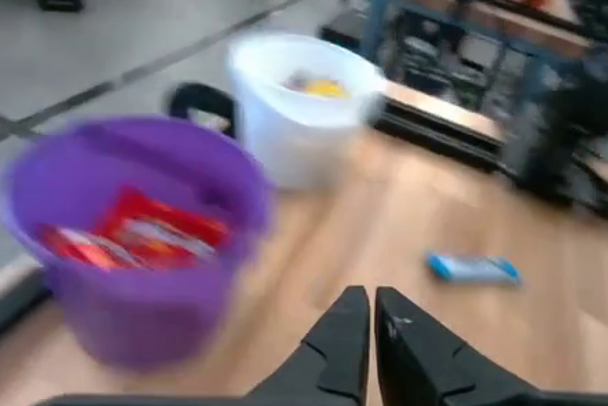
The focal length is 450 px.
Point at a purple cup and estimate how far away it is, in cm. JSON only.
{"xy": [136, 249], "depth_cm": 29.4}
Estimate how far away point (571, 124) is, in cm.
53.4
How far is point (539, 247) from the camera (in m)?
0.502
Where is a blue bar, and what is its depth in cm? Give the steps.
Position in the image: (475, 267)
Endpoints: (427, 267), (517, 272)
Size in the image = √((517 - 427)² + (272 - 267)²) = 90 px
Physical size ≈ 9.4 cm
Distance from the camera = focal length · physical size / size in the image = 450 · 9.4 / 90 = 47.0 cm
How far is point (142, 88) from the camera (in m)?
2.290
